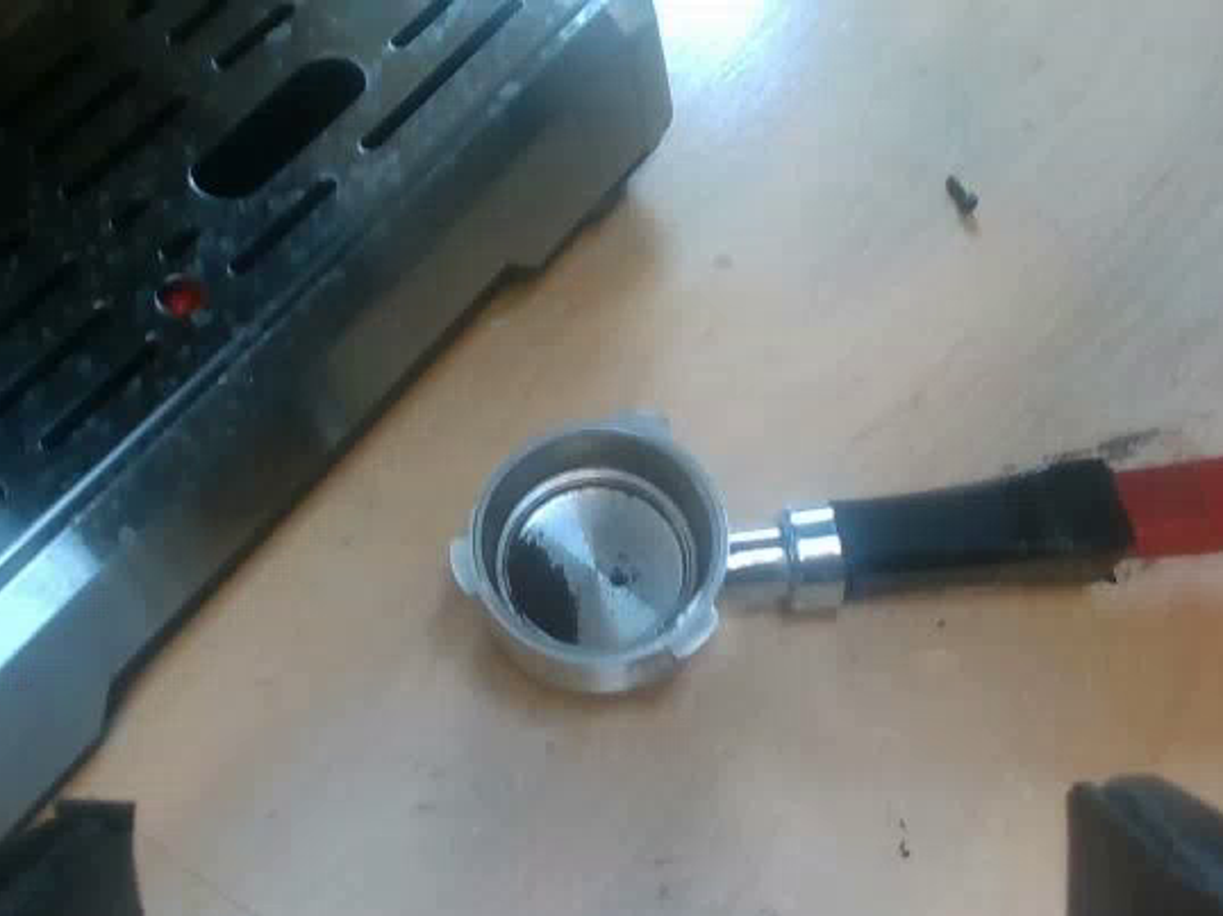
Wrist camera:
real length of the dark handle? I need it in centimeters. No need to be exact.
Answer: Roughly 7 centimeters
